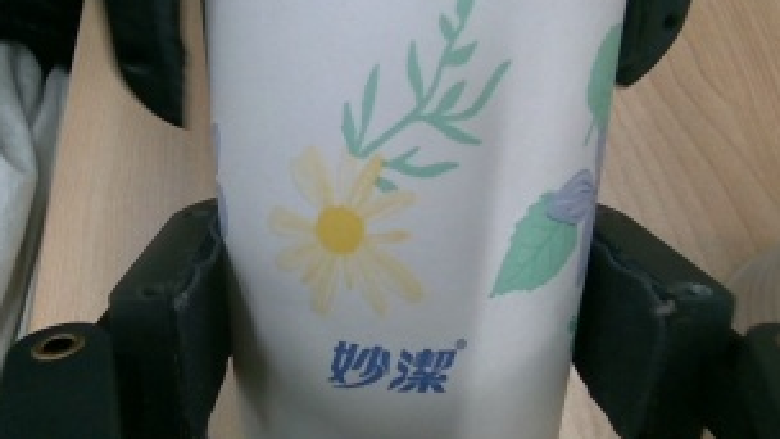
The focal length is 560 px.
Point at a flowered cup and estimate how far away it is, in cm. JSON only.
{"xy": [414, 19], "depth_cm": 5.6}
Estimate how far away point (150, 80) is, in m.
0.08
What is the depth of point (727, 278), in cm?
17.5
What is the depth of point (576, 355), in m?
0.09
